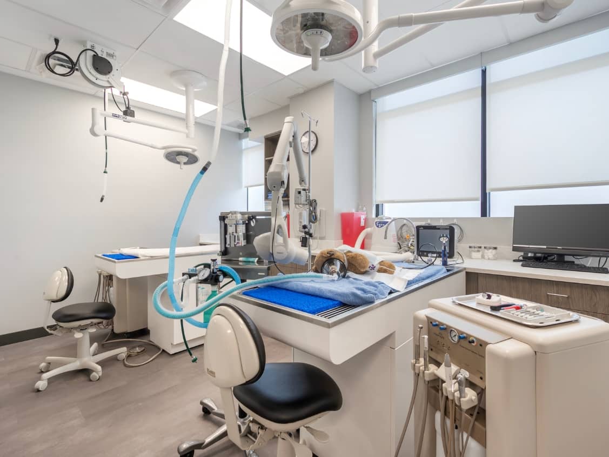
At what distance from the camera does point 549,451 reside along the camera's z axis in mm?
655

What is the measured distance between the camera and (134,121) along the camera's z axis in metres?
2.30

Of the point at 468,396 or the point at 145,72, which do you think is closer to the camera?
the point at 468,396

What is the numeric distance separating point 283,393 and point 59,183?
3.53 meters

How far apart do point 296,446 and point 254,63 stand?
2.93m

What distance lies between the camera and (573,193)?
2189 millimetres

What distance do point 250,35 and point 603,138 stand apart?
2796mm

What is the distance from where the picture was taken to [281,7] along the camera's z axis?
79cm

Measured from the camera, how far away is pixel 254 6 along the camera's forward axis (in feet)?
6.85

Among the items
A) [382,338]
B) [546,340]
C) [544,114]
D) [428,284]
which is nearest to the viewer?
[546,340]

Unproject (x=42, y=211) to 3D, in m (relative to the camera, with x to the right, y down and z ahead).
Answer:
(-2.70, -0.18, 3.19)

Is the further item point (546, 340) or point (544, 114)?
point (544, 114)

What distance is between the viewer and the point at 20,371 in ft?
7.98

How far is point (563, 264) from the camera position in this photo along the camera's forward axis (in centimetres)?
185

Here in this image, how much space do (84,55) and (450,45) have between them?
9.79ft

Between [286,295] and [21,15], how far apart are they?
2.83 metres

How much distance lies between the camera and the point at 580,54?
210cm

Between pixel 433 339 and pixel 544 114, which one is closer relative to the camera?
pixel 433 339

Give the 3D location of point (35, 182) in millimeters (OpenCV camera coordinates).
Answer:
(-2736, -472, 3148)

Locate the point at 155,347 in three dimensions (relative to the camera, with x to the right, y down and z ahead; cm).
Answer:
(-138, 111, 282)

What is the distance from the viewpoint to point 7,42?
2517 millimetres

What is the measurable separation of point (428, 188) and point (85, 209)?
12.4ft

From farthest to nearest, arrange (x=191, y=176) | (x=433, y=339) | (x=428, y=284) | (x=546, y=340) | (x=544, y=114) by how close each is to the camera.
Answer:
(x=191, y=176) > (x=544, y=114) > (x=428, y=284) > (x=433, y=339) > (x=546, y=340)
